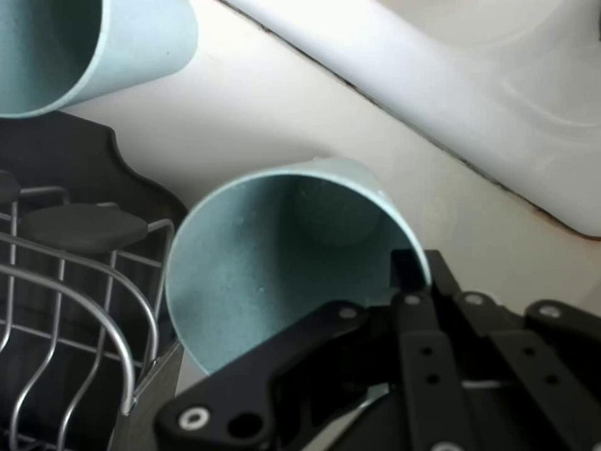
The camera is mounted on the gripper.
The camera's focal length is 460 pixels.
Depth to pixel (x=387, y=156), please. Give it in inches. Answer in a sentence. Looking through the camera, pixel (x=387, y=156) is about 11.0 inches away.
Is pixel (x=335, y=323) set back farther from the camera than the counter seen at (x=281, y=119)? no
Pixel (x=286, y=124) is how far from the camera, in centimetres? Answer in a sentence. Pixel (x=286, y=124) has a depth from the camera of 28.3 centimetres.
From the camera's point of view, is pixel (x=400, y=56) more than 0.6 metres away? no
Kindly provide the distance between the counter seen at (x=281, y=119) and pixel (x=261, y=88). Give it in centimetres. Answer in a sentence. The direct distance between the counter seen at (x=281, y=119) and pixel (x=261, y=88) works out to 2.2 centimetres.
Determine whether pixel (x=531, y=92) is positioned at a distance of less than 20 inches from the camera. yes
